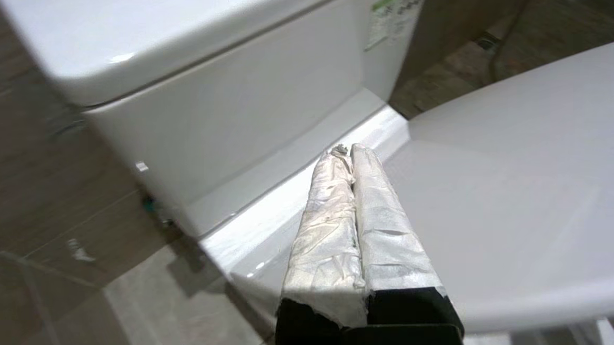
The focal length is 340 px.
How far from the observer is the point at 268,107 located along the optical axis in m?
0.403

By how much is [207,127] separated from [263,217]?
208 millimetres

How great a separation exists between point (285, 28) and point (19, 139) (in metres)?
0.433

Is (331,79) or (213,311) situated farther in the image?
(213,311)

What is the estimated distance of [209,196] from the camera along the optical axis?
438mm

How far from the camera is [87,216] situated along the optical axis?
678mm

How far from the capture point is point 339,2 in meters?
0.370

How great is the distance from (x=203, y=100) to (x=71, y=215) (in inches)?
19.56

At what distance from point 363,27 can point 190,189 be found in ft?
0.954

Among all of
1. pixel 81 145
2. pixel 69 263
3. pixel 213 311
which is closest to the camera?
pixel 81 145

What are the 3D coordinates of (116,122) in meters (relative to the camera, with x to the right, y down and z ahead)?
(-0.156, -0.041, 0.282)

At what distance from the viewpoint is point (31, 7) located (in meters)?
0.300

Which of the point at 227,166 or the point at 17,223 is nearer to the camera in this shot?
the point at 227,166

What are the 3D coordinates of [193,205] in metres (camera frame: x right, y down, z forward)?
(-0.140, 0.041, 0.426)

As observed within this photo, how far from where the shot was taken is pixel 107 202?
27.05 inches

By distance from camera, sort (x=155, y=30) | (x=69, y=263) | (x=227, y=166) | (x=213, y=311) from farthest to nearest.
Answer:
(x=213, y=311), (x=69, y=263), (x=227, y=166), (x=155, y=30)

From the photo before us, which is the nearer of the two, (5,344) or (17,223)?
(5,344)

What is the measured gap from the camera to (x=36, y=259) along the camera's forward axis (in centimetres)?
65.9

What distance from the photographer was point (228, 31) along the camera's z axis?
0.299m

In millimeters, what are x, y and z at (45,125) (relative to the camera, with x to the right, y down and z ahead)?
(-384, -68, 508)

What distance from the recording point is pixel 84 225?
0.687 m

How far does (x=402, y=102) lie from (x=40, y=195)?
880 millimetres

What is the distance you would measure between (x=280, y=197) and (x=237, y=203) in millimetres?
73
